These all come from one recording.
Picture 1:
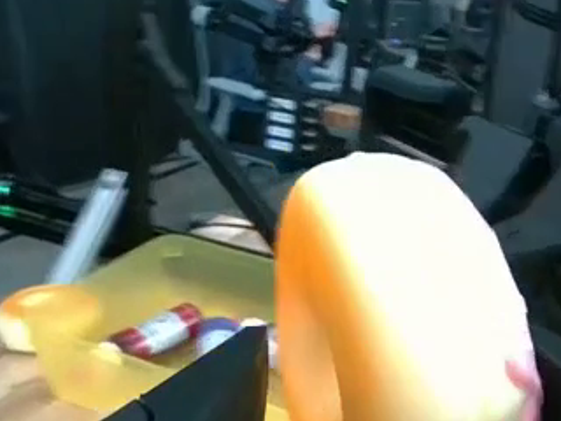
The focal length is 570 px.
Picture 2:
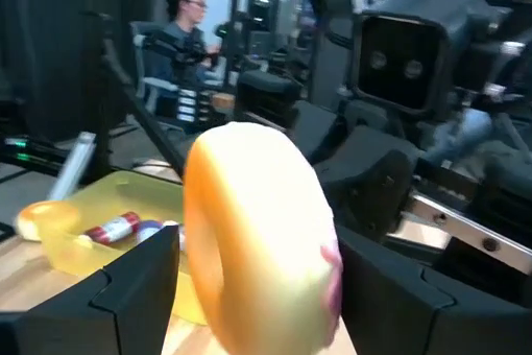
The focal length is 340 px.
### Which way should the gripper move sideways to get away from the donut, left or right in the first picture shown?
right

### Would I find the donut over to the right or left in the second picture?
left

